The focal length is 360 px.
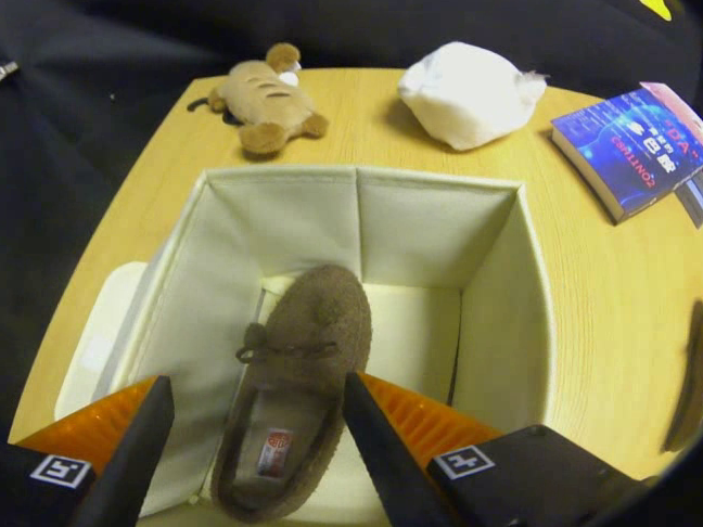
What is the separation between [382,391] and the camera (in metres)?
0.140

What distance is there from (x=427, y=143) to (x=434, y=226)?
0.267m

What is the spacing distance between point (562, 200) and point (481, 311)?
258 millimetres

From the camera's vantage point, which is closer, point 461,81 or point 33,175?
point 461,81

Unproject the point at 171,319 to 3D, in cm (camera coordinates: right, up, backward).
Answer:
(-9.0, -3.5, -16.4)

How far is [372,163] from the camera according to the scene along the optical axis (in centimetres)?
42.6

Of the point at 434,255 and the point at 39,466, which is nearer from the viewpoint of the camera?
the point at 39,466

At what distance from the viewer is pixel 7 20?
29.4cm

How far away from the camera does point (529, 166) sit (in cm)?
41.1

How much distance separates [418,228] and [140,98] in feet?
2.735

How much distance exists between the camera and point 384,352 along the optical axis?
280 mm

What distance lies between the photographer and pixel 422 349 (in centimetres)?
27.9

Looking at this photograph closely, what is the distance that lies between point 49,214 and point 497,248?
902 millimetres

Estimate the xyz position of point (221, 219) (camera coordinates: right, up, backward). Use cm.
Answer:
(-8.3, 3.2, -21.7)

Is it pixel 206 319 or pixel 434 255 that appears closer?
pixel 206 319

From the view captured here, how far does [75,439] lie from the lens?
0.074 meters

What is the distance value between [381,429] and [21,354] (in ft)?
2.985

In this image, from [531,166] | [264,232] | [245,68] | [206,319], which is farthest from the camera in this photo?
[245,68]

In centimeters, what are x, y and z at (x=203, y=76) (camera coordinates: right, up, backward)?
(-30.2, 47.8, -63.4)

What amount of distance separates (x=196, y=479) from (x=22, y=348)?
0.750 metres

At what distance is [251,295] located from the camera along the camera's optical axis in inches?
10.68

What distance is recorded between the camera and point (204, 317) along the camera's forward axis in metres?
0.198

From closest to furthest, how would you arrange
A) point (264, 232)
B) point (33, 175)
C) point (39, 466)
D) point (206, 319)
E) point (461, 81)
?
point (39, 466) < point (206, 319) < point (264, 232) < point (461, 81) < point (33, 175)
